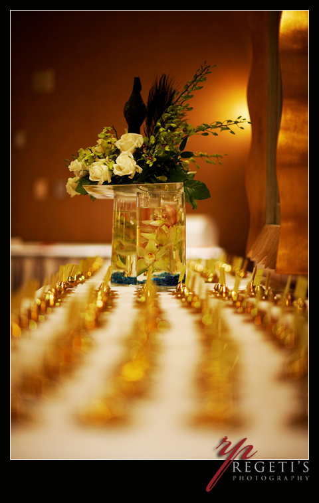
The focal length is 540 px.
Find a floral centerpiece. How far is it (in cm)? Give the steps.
Pixel: (154, 170)
Opposite edges: (132, 282), (166, 77)
Size in pixels = sqrt((166 - 132)^2 + (282 - 77)^2) = 208 px
True size: about 52.9 cm
Distance = focal length * true size / size in pixels = 540 * 52.9 / 208 = 137.3 cm
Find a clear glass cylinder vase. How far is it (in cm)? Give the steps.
Pixel: (160, 233)
Opposite edges: (160, 184), (160, 289)
Size in pixels = 289 - 184 = 105 px
True size: about 25.1 cm
Distance = focal length * true size / size in pixels = 540 * 25.1 / 105 = 129.1 cm
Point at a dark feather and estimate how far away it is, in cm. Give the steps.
Pixel: (158, 101)
Opposite edges: (145, 135), (168, 75)
Size in pixels = sqrt((168 - 145)^2 + (135 - 75)^2) = 64 px
True size: about 16.6 cm
Distance = focal length * true size / size in pixels = 540 * 16.6 / 64 = 140.1 cm
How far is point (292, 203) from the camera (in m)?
1.426
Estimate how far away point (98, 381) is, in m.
0.878
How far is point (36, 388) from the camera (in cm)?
87.1
